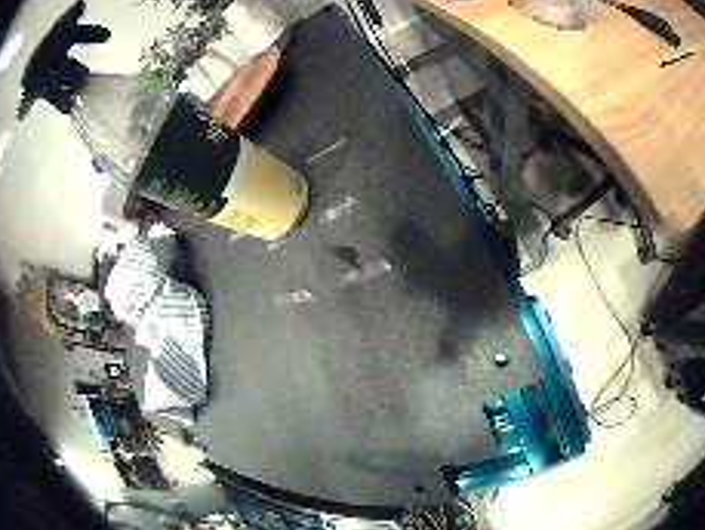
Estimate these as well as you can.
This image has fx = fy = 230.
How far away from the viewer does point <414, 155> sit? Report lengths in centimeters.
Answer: I'd say 18 centimeters.
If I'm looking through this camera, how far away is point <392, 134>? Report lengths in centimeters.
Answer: Maybe 20 centimeters.
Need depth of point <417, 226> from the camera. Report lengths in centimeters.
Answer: 17 centimeters from the camera.
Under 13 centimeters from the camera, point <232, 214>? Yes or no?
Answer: no
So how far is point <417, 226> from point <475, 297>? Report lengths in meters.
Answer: It comes to 0.07 meters.
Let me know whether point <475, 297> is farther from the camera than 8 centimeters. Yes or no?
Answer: yes
